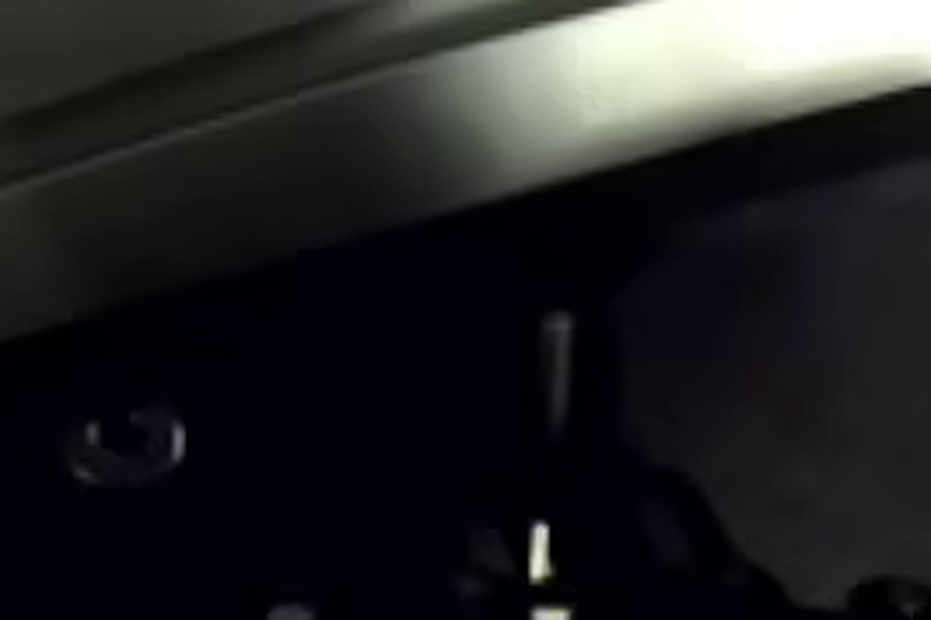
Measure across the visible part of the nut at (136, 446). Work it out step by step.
Physical size ≈ 1.8 cm
Endpoints: (64, 460), (188, 436)
Size in the image = √((188 - 64)² + (460 - 436)²) = 126 px
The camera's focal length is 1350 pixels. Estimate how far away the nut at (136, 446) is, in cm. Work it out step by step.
Distance = focal length × physical size / size in the image = 1350 × 1.8 / 126 = 19.3 cm
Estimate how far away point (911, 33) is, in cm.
15.9
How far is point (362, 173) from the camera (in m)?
0.170
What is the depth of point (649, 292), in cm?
17.2
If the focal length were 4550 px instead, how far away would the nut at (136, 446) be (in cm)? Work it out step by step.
Distance = focal length × physical size / size in the image = 4550 × 1.8 / 126 = 65.0 cm
